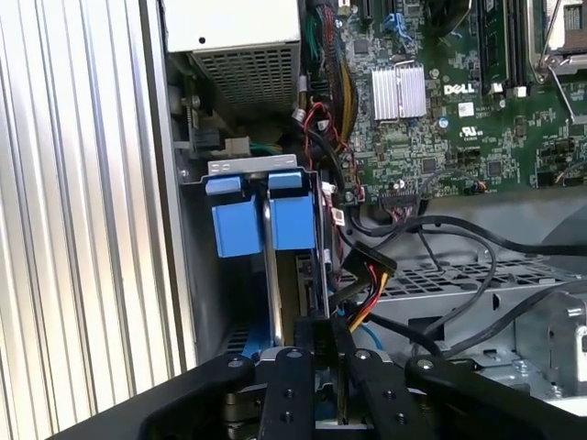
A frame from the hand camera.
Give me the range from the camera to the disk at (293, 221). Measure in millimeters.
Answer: 181
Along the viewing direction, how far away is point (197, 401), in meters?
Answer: 0.091
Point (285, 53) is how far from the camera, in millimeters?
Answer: 179
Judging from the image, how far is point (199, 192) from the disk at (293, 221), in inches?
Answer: 2.1
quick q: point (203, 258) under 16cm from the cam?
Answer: No.
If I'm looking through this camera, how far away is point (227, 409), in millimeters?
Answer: 98
